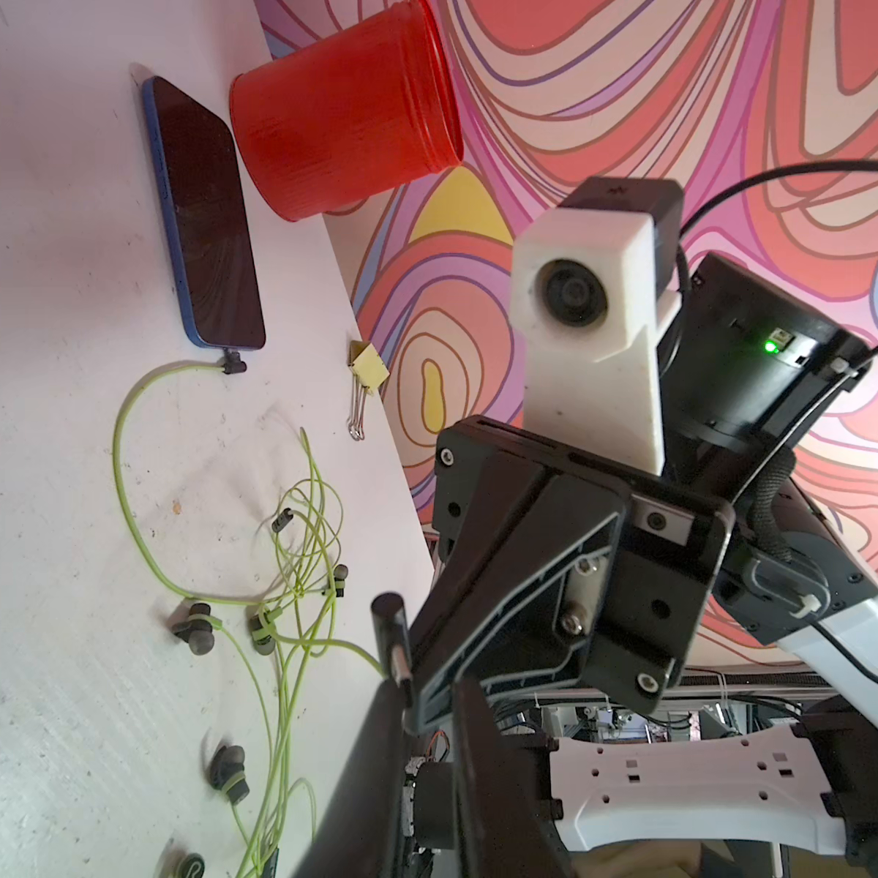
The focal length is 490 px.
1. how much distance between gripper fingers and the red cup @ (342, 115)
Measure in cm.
37 cm.
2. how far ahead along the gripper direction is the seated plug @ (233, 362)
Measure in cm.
24 cm.
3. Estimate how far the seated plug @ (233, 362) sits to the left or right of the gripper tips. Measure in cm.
Left by 12 cm.
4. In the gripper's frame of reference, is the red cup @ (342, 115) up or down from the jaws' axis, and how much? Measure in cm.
Up by 12 cm.
